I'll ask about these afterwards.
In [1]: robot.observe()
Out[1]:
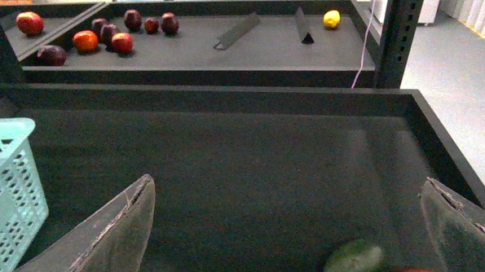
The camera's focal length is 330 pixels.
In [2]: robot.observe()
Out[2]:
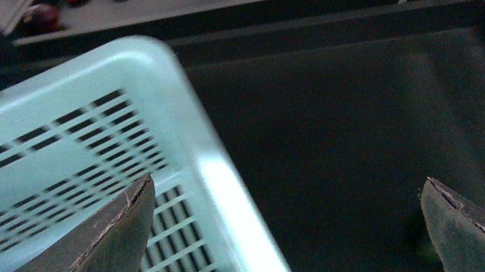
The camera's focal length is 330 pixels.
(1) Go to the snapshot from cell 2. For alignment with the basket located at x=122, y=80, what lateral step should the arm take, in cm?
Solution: 11.3 cm left, more or less.
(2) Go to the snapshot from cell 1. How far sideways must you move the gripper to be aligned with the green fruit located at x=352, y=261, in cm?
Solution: For the green fruit located at x=352, y=261: 12.2 cm right.
